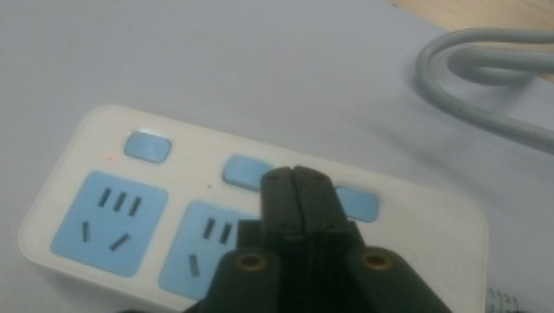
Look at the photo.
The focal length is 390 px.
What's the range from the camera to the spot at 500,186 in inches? Estimated at 7.3 in.
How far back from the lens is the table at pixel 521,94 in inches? Its depth is about 8.3 in.
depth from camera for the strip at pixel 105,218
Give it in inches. It's about 5.4 in away.
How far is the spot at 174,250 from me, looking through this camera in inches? It's roughly 5.3 in from the lens.
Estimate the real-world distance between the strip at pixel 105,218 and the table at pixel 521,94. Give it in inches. They're about 8.4 in apart.
